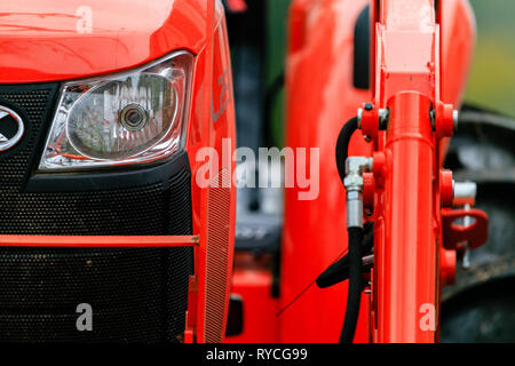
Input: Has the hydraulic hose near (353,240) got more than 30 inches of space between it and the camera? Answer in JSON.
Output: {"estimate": true}
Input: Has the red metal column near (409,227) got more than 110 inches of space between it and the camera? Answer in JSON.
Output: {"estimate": false}
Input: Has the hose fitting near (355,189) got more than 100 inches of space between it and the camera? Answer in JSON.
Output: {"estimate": false}
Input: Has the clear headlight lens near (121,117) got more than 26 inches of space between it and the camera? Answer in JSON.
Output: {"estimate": true}
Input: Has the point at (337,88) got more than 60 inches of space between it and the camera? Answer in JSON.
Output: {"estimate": true}
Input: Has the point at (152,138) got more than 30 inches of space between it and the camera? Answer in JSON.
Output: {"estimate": true}
